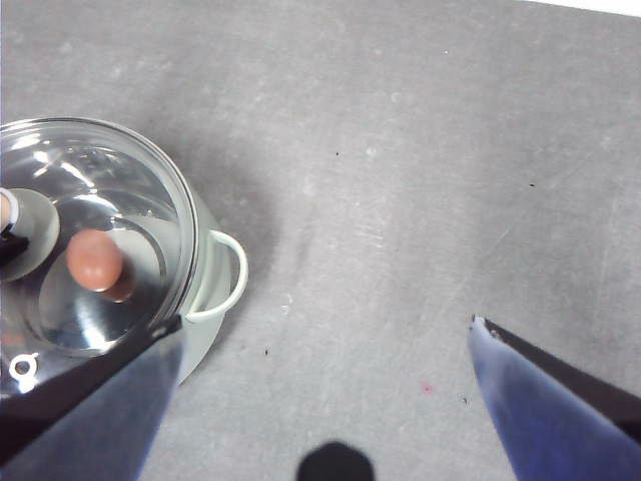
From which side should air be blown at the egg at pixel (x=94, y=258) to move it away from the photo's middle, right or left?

right

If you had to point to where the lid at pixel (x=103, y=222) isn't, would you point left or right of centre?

right

